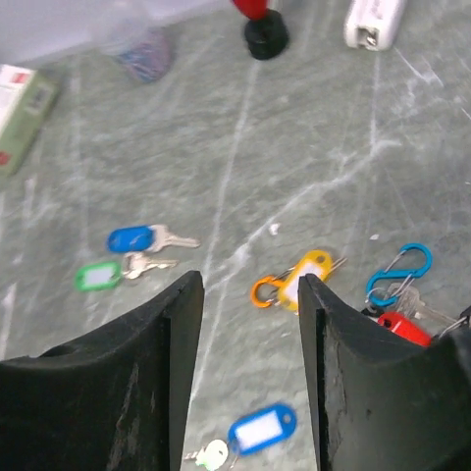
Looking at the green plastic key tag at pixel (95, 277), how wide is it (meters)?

0.024 m

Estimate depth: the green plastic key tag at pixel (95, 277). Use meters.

0.337 m

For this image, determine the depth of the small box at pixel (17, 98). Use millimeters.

394 mm

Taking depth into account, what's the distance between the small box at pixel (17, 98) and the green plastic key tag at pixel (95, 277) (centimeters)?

21.5 cm

